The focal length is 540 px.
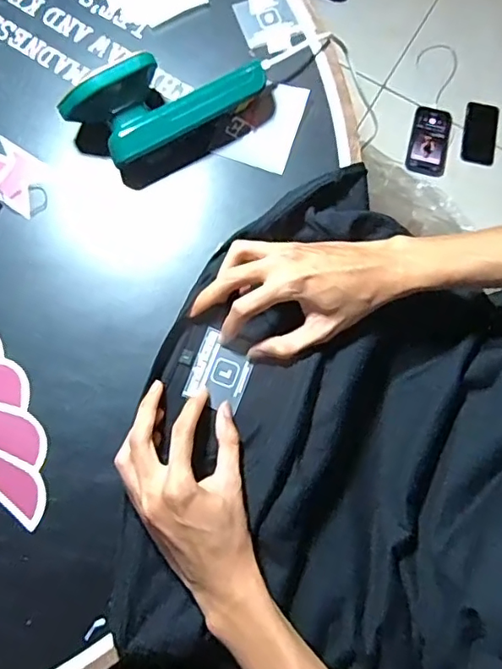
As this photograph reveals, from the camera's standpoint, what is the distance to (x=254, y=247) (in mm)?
465

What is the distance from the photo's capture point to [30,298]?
0.491 meters

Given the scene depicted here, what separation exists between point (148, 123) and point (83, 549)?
380 mm

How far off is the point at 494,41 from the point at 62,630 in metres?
1.342

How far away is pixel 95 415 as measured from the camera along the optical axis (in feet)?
1.566

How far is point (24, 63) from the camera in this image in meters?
0.523

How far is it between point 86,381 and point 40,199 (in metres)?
0.183

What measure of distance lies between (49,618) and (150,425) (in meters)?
0.181

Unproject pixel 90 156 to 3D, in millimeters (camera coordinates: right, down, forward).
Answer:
(-161, -178, 511)

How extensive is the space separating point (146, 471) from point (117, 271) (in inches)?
7.43

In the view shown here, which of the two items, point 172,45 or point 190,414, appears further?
point 172,45

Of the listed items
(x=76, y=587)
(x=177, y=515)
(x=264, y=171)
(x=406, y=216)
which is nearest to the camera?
(x=177, y=515)

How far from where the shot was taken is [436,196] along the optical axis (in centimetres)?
90.2

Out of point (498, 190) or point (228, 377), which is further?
point (498, 190)

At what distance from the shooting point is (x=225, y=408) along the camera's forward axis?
0.469m

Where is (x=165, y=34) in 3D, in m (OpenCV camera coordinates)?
(-0.090, -0.314, 0.531)

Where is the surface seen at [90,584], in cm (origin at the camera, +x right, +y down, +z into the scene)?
(-13.6, 20.7, 46.3)

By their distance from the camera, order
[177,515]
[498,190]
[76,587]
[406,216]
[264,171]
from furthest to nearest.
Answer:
1. [498,190]
2. [406,216]
3. [264,171]
4. [76,587]
5. [177,515]

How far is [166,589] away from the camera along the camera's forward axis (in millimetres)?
457

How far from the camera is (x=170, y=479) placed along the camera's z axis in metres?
0.413

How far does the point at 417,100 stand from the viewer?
3.741ft

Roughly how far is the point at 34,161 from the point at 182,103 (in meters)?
0.160

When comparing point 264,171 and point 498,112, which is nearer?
point 264,171
